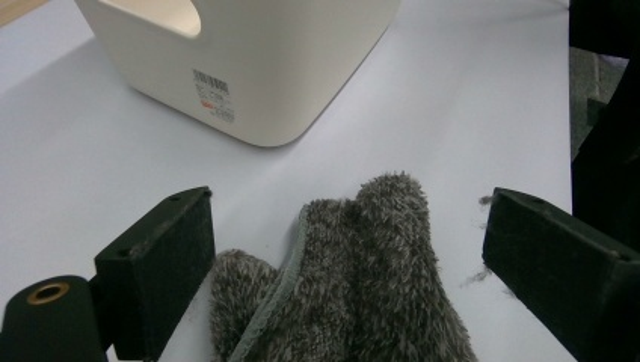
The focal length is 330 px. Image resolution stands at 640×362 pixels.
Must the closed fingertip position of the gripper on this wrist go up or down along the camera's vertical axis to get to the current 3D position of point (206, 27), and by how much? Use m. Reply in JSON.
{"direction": "up", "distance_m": 0.085}

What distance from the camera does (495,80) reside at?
0.307 meters

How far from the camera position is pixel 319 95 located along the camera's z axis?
0.772 feet

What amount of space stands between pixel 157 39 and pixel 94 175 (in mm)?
104

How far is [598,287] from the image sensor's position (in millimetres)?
66

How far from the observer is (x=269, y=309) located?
124 millimetres

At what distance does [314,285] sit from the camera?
144 mm

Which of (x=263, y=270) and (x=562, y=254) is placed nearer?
(x=562, y=254)

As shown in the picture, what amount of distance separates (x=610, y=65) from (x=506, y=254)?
6.826 ft

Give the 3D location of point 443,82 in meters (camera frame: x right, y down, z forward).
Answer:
(0.113, -0.091, 0.301)

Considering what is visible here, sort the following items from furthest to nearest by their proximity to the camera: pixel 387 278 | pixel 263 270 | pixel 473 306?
pixel 473 306, pixel 263 270, pixel 387 278

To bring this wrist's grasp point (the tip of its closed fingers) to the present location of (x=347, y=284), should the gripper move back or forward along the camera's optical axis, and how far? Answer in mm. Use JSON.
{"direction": "forward", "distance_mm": 47}

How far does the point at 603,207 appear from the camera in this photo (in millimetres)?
320

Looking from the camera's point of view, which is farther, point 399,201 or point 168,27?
point 168,27

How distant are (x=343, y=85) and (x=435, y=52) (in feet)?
0.364

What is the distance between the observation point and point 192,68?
0.197m

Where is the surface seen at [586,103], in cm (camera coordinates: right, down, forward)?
(114.6, -33.6, 139.8)

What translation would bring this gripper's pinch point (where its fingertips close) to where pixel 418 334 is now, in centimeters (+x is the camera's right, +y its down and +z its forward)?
(2.6, 4.7, 0.3)

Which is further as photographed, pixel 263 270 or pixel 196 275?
pixel 263 270

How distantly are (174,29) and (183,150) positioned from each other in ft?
0.291

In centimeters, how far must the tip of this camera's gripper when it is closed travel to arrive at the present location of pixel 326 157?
13.3

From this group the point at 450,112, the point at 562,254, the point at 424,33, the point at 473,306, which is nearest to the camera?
the point at 562,254

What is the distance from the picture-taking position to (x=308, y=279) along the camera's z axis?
145 mm

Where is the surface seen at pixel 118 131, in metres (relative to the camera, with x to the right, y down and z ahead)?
(-0.153, -0.037, 0.246)

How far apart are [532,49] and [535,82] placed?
55mm

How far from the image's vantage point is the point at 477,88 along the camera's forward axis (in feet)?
0.982

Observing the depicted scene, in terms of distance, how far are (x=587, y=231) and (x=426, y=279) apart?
0.210 ft
